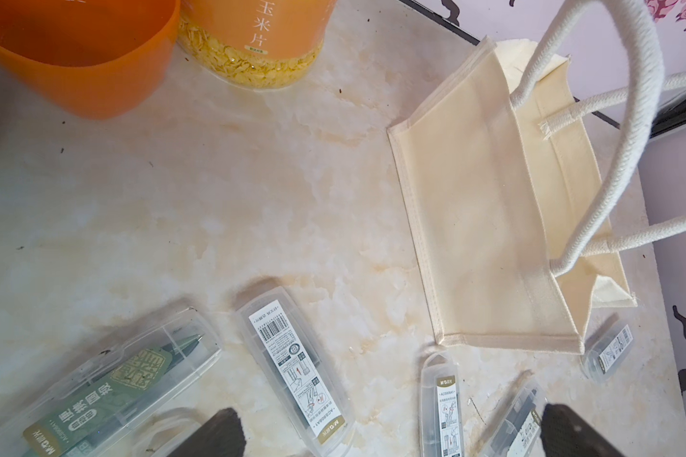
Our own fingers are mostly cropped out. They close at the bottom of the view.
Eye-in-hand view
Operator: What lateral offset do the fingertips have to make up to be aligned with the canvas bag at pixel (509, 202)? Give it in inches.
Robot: Approximately 4 inches right.
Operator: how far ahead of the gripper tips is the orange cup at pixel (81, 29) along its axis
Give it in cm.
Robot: Approx. 22 centimeters.
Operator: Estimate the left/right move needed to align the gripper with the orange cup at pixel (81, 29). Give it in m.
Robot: 0.23 meters left, approximately.
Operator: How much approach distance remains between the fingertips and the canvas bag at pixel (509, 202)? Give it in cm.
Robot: That'd be 18 centimeters.
